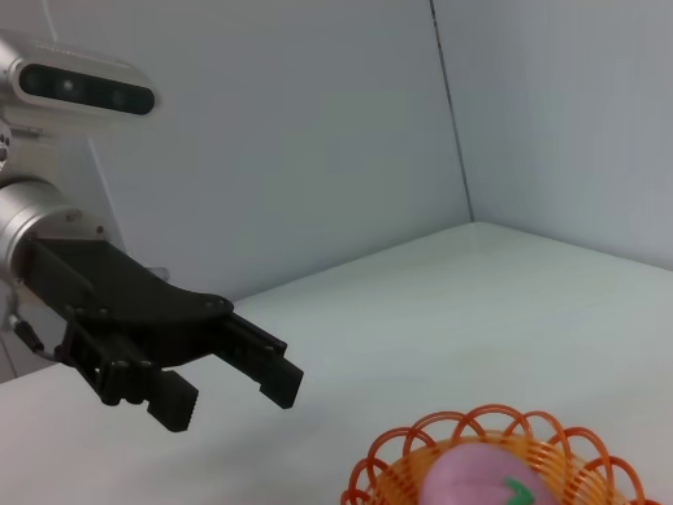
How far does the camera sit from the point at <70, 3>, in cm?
80.2 centimetres

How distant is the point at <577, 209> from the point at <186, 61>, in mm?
439 millimetres

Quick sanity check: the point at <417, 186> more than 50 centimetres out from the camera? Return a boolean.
True

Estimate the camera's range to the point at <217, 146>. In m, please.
0.874 metres

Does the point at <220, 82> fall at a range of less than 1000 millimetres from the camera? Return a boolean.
True

